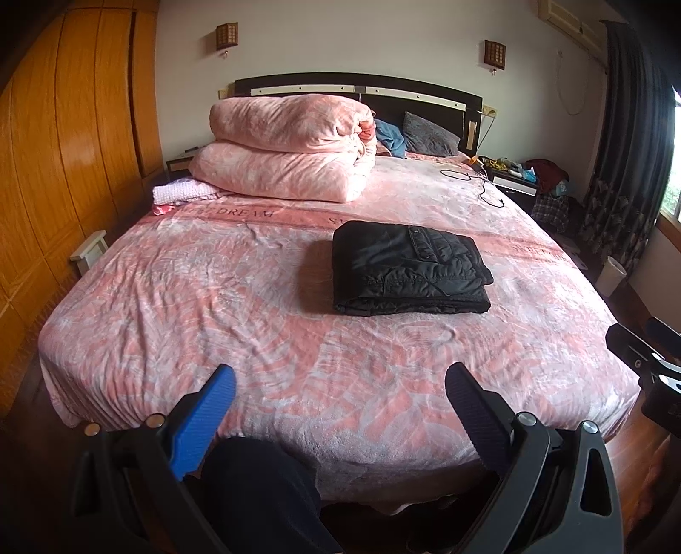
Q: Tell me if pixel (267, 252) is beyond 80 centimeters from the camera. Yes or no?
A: no
